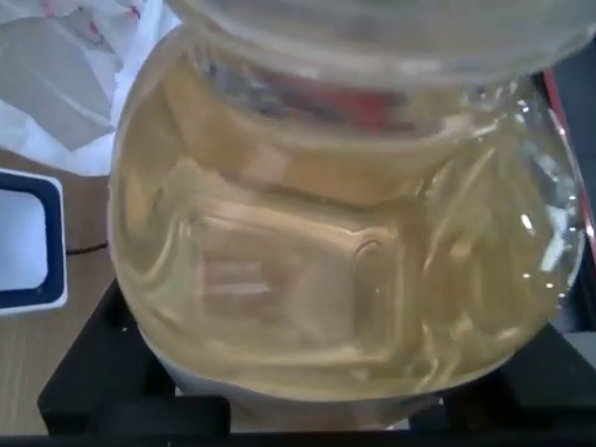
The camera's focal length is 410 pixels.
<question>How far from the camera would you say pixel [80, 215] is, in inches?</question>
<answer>14.7 in.</answer>
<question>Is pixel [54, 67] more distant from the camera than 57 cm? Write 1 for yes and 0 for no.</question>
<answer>0</answer>
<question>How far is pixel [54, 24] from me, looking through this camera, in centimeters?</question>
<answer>37.9 cm.</answer>
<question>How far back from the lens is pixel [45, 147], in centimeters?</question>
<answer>27.3 cm.</answer>
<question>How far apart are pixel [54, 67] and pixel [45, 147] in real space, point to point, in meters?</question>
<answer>0.159 m.</answer>
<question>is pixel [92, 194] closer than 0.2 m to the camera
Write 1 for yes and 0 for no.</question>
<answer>0</answer>
